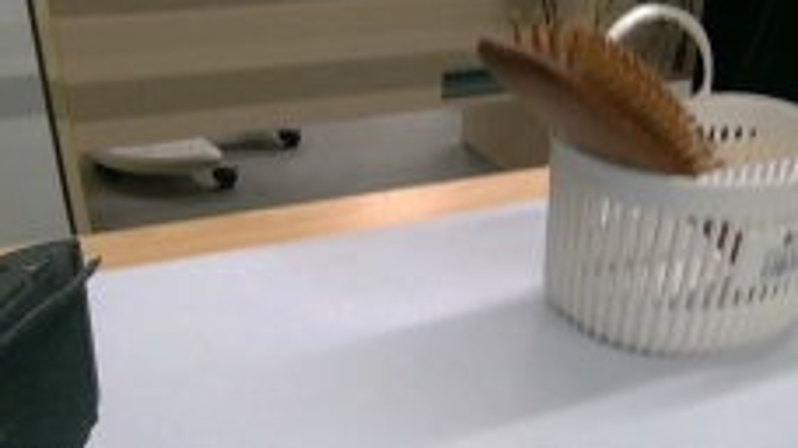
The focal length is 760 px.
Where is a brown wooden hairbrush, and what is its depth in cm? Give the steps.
Location: (579, 75)
Opposite edges: (525, 28), (682, 173)
Span in the image = √((682 − 525)² + (173 − 28)²) = 214 px
Physical span ≈ 9.7 cm
Depth = focal length × physical span / span in the image = 760 × 9.7 / 214 = 34.4 cm
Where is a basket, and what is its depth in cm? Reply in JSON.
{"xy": [684, 253], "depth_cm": 35.3}
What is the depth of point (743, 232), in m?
0.346
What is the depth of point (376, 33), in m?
1.563
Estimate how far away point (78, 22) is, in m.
1.355
